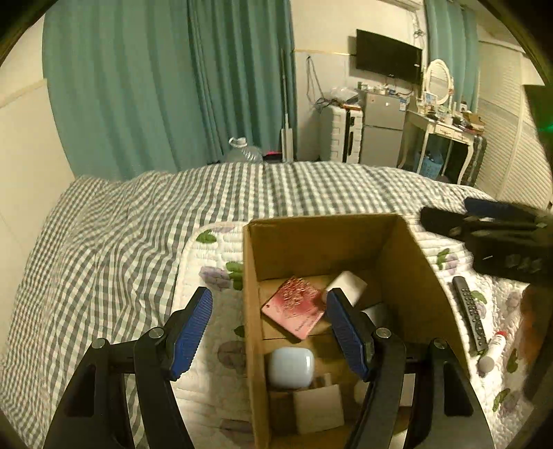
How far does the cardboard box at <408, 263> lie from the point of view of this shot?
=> The cardboard box at <408, 263> lies at roughly 20.7 cm from the camera.
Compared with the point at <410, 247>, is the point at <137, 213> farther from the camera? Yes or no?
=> Yes
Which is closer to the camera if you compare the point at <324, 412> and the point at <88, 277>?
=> Between the point at <324, 412> and the point at <88, 277>, the one that comes first in depth is the point at <324, 412>.
